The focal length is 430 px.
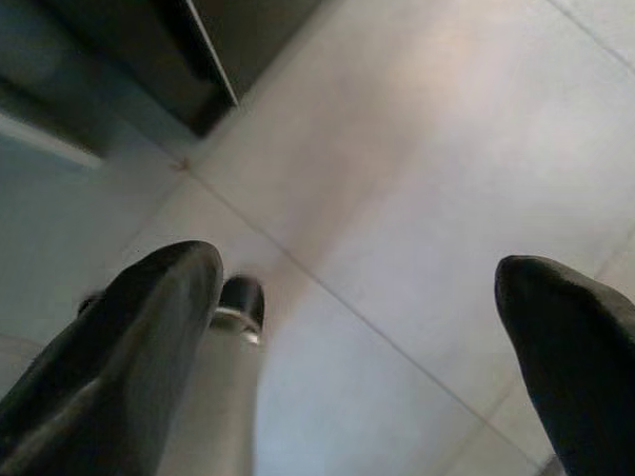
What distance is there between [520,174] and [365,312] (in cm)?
31.2

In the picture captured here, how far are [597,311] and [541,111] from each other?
0.677m

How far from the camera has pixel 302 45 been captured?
2.098ft

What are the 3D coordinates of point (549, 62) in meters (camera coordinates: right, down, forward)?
(0.357, -0.270, 0.644)

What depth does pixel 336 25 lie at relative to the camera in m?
0.641

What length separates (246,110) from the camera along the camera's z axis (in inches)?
25.05

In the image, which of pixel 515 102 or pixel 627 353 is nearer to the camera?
pixel 627 353

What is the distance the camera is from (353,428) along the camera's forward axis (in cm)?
63.5

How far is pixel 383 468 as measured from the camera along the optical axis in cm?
63.5

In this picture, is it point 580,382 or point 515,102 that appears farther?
point 515,102

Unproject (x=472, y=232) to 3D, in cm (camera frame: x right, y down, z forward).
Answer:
(23.1, -0.9, 63.2)

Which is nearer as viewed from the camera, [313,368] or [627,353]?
[627,353]

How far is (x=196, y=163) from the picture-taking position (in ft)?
2.081

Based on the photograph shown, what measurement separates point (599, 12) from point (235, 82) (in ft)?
1.876

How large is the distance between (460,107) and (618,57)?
0.263 m

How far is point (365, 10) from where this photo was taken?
0.642 metres

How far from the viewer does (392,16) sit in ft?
2.108

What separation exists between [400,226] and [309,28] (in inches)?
13.00

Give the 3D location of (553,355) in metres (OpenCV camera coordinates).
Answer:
(0.044, 0.022, 0.078)

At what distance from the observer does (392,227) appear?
2.078 ft

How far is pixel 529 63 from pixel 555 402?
0.699 m
